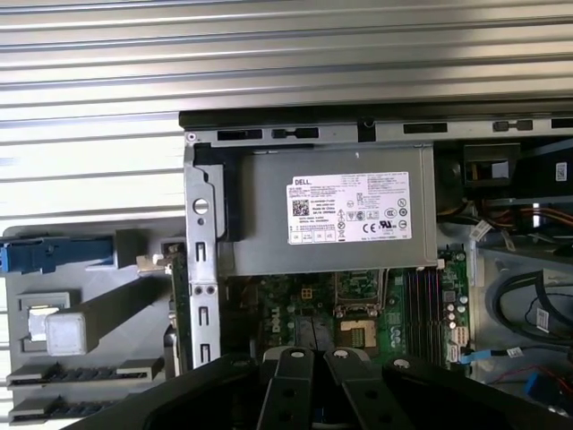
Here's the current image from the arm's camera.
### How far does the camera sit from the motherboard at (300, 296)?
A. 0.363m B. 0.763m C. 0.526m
A

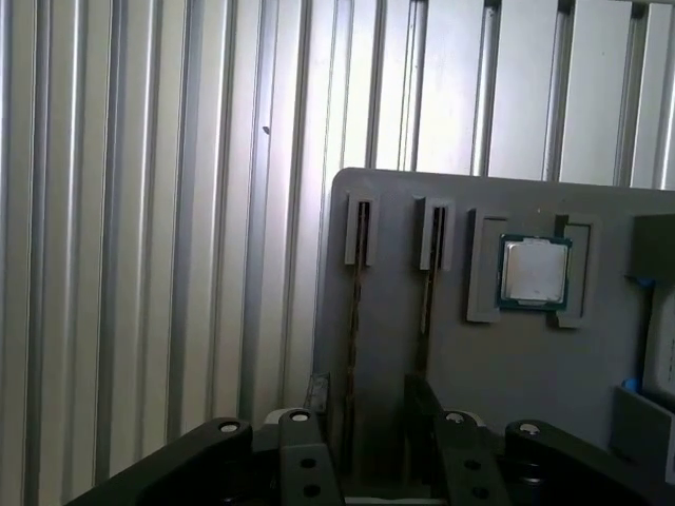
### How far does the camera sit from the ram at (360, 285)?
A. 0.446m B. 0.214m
B

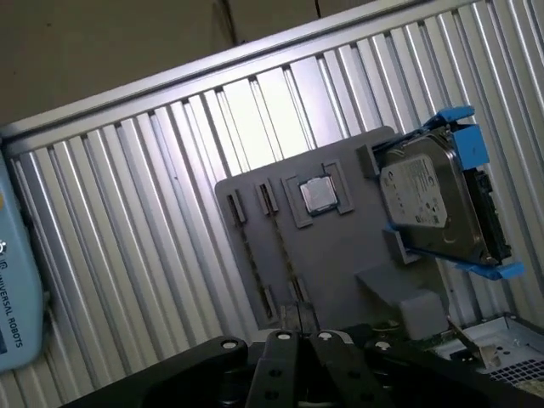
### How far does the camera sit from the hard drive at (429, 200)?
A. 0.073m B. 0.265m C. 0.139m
B

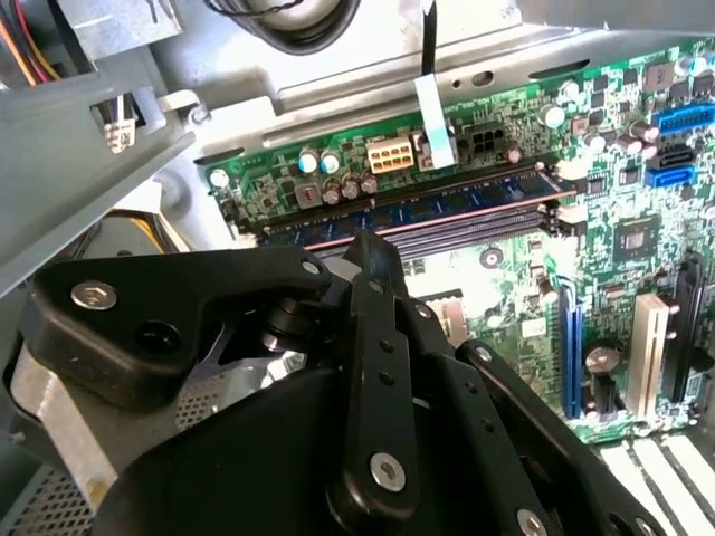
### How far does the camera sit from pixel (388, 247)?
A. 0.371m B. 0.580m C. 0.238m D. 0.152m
D

